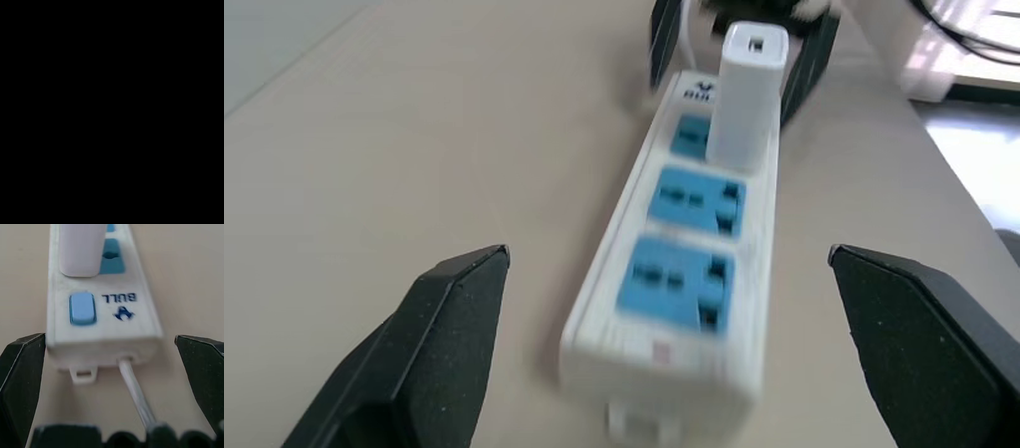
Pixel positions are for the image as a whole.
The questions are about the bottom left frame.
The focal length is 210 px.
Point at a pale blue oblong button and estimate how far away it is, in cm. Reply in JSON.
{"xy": [81, 308], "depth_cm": 10.5}
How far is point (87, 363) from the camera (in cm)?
11.1
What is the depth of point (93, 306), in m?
0.107
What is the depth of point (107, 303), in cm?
11.0
